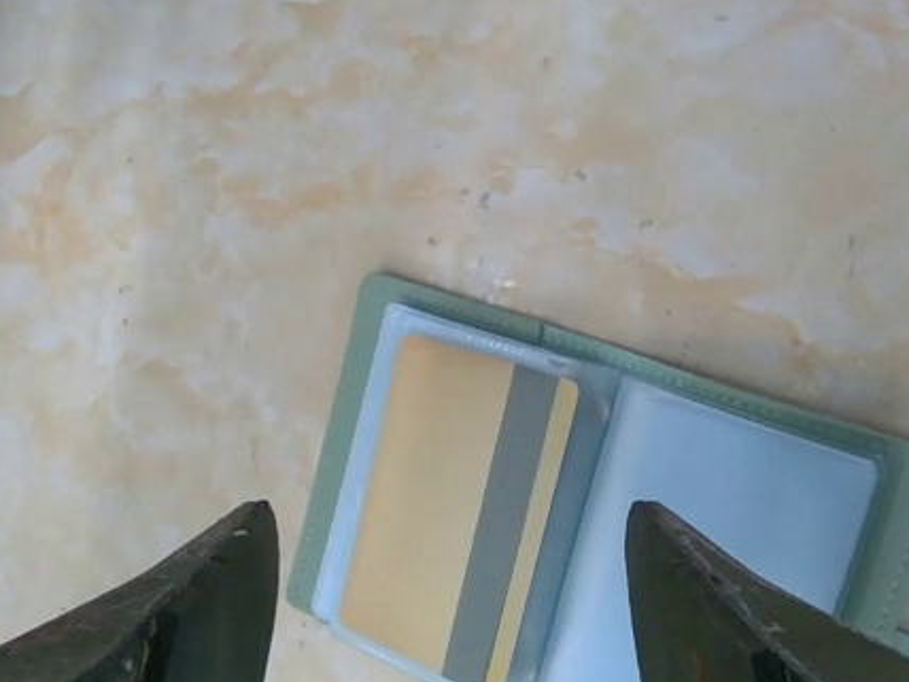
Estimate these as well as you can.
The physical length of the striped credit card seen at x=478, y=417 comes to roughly 0.085 metres.
